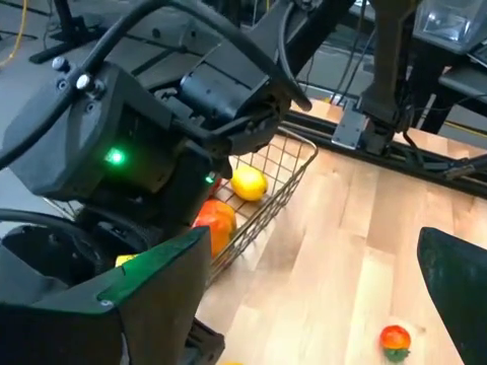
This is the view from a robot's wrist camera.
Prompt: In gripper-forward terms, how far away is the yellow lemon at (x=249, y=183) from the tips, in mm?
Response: approximately 382 mm

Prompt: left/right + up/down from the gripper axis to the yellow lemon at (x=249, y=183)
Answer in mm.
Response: left by 67 mm, then down by 114 mm

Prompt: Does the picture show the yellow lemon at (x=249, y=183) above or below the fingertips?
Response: above

